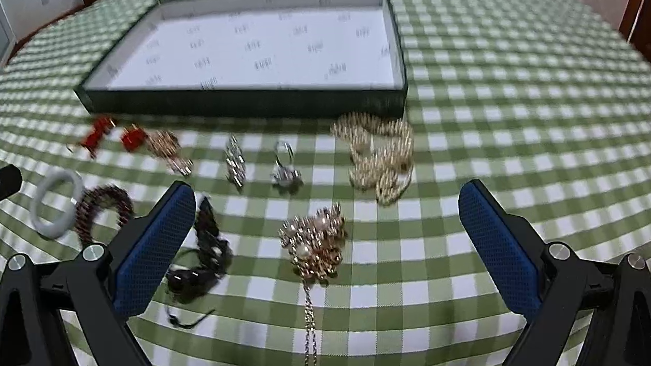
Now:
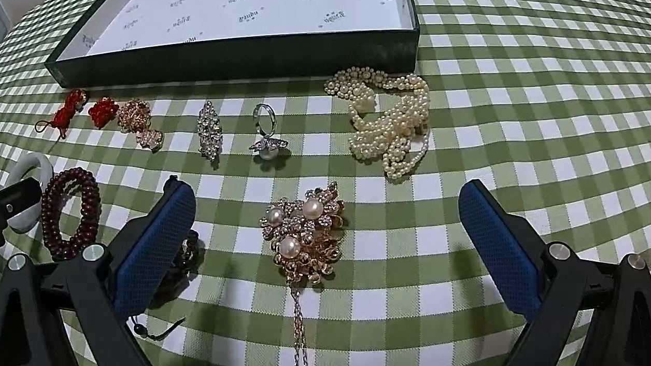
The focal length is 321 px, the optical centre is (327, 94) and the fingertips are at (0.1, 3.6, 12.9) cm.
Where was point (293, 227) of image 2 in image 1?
[306, 236]
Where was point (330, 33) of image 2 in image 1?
[334, 85]
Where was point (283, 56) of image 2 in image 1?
[294, 101]
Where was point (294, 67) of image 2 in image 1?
[304, 110]
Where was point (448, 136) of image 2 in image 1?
[427, 171]
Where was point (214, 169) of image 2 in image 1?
[239, 192]
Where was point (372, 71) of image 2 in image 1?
[368, 116]
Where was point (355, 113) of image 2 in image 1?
[354, 151]
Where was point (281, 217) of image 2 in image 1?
[296, 229]
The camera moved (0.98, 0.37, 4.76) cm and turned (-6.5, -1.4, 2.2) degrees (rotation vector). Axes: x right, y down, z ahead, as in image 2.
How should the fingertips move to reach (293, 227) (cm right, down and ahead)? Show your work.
Same point in image 1: (306, 236)
Lens distortion: too large to triangulate
Depth by eye ≈ 13.1 cm
Right of the camera ≈ -1.5 cm
Down from the camera ≈ 5.8 cm
Offset = (right, down, depth) - fingertips = (-1.5, 5.8, 13.1) - (0.1, 3.6, 12.9) = (-1.6, 2.2, 0.2) cm
Between the fingers? no
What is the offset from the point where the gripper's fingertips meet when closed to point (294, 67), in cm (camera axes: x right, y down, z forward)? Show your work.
Same point in image 1: (304, 110)
Lens distortion: small
Without the rotation = (304, 110) rotated by (6.5, 1.4, -2.2) degrees = (312, 74)
Disparity in x = 312 - 294 = 18 px
Pixels from centre = 312 - 327 = -15 px
Depth = (focal length · move right - pixels from centre · move ahead) / disparity = (321 · 0.98 - (-15) · 4.76) / 18 = (314.58 - (-71.4)) / 18 = 385.98 / 18 = 21.4 cm
Right of the camera = (x - centre x) · depth / focal length = (294 - 327) · 21.4 / 321 = -2.2 cm
Down from the camera = (y - centre y) · depth / focal length = (67 - 94) · 21.4 / 321 = -1.8 cm
Offset = (right, down, depth) - fingertips = (-2.2, -1.8, 21.4) - (0.1, 3.6, 12.9) = (-2.3, -5.4, 8.5) cm
Between the fingers? no
